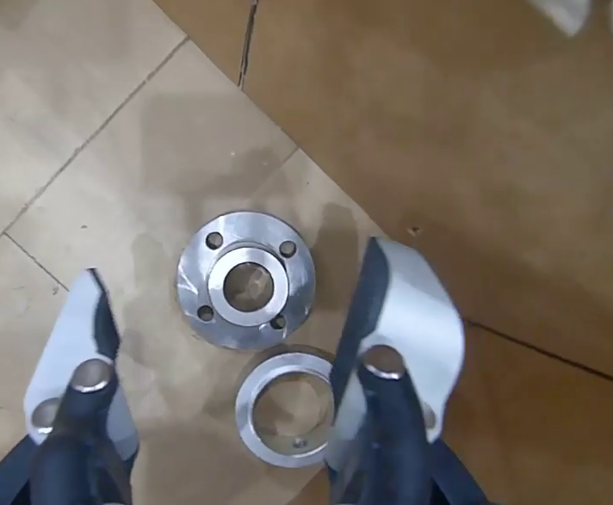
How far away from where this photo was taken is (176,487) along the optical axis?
0.18m

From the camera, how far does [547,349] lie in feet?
0.50

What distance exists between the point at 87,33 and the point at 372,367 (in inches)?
6.63

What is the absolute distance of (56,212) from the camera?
0.531 ft

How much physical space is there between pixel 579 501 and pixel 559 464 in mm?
12

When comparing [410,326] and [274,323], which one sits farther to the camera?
[274,323]

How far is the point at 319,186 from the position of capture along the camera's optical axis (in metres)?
0.18

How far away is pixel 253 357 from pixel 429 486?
11.9cm

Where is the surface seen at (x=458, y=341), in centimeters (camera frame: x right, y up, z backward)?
(3.2, -2.0, -9.4)

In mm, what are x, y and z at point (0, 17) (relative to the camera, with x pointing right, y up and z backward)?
(-125, 96, -150)

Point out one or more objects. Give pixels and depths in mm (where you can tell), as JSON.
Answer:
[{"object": "plain metal ring", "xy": [284, 418]}, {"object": "round steel flange", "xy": [244, 289], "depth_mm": 178}]

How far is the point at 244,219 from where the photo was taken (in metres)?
0.17

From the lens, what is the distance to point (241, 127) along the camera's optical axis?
17.2 centimetres

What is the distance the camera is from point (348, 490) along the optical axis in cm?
7.0

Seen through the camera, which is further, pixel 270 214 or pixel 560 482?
pixel 270 214

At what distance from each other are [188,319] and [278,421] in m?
0.06

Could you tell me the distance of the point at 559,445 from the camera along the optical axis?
0.450 ft
